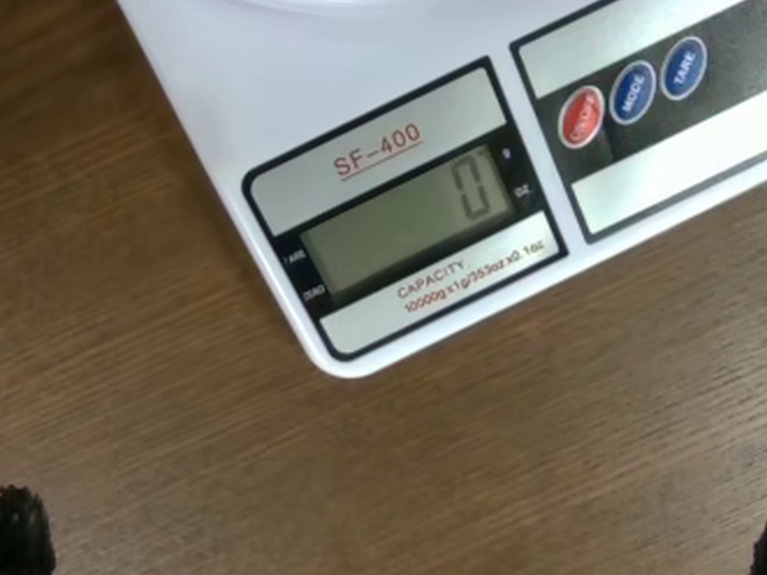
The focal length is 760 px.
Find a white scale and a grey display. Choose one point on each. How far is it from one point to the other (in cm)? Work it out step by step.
White scale: at (485, 66), depth ≈ 18.2 cm
Grey display: at (453, 205), depth ≈ 19.1 cm
Difference across the image ≈ 3.4 cm
Depth difference = 19.1 - 18.2 = 0.9 cm
Total distance = √(difference across the image² + depth difference²) = √(3.4² + 0.9²) = 3.5 cm
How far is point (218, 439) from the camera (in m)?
0.215
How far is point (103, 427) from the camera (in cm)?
21.1
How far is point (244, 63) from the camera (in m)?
0.175
